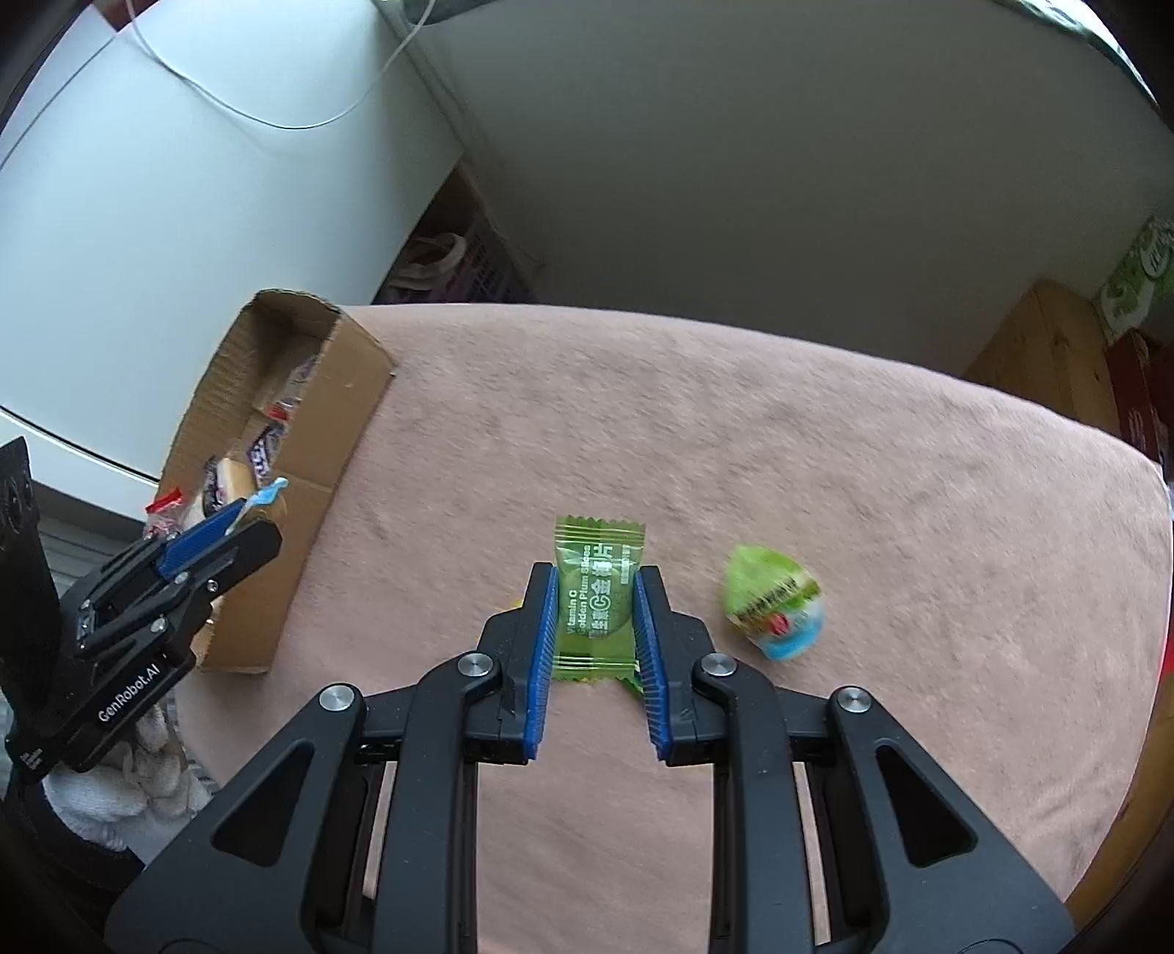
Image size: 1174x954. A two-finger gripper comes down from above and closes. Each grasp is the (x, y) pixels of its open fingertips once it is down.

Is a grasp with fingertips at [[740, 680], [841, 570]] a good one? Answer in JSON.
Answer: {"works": true}

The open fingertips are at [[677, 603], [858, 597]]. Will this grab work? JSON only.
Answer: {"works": true}

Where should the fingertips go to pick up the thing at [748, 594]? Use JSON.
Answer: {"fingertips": [[721, 647], [814, 553]]}

